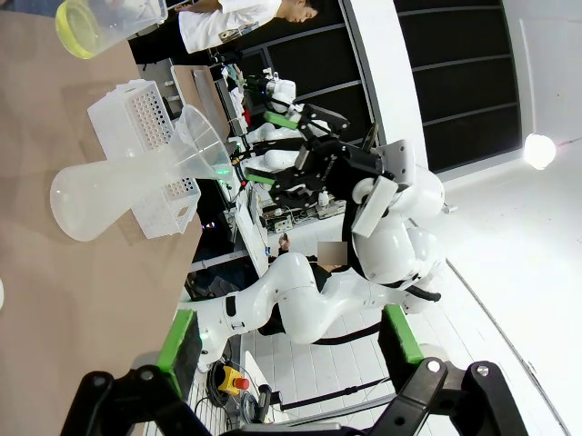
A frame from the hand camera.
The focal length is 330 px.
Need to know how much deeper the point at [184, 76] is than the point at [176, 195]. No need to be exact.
The camera's distance to the point at [184, 76] is greater than its distance to the point at [176, 195] by 88 cm.
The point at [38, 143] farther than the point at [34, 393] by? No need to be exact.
In this image, the point at [38, 143] is behind the point at [34, 393] by roughly 11 cm.
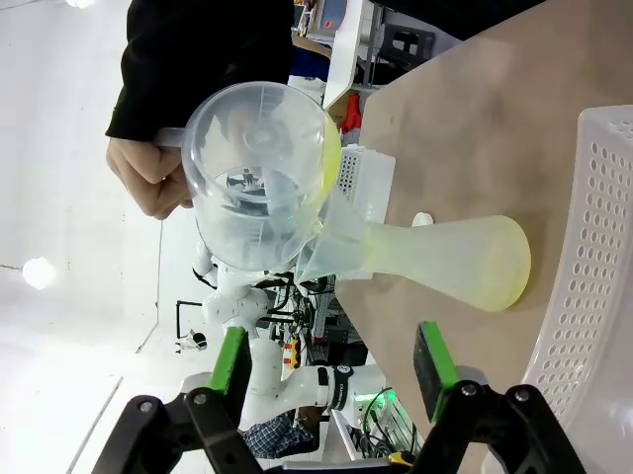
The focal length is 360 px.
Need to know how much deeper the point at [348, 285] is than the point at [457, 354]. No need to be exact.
The camera's distance to the point at [348, 285] is greater than its distance to the point at [457, 354] by 52 cm.
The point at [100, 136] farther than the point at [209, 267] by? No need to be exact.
In this image, the point at [100, 136] is behind the point at [209, 267] by roughly 160 cm.
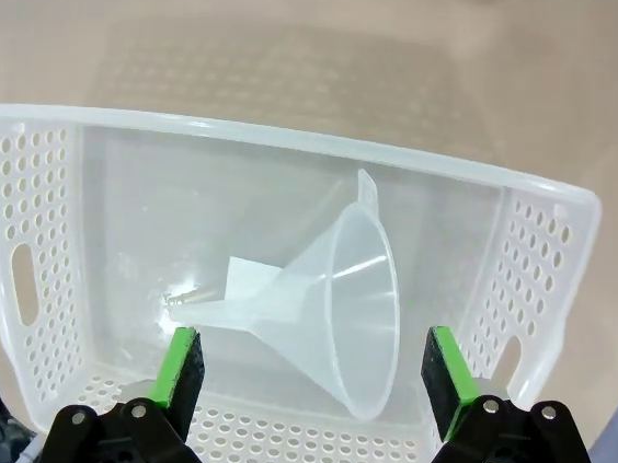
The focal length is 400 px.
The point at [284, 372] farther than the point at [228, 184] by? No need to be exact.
In this image, the point at [284, 372] is behind the point at [228, 184] by roughly 4 cm.
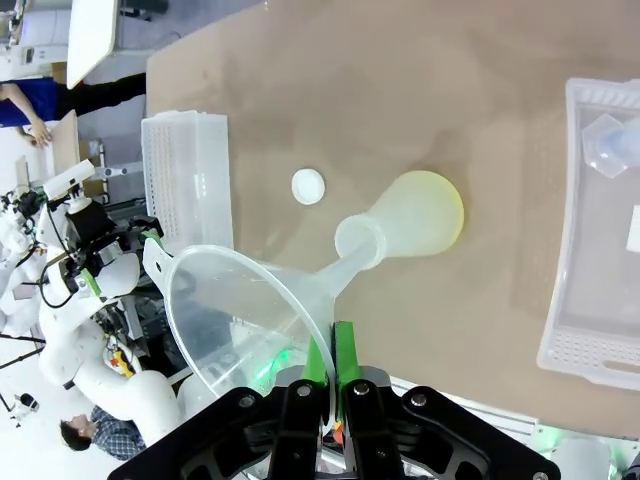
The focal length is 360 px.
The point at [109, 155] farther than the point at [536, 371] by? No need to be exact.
In this image, the point at [109, 155] is behind the point at [536, 371] by roughly 260 cm.
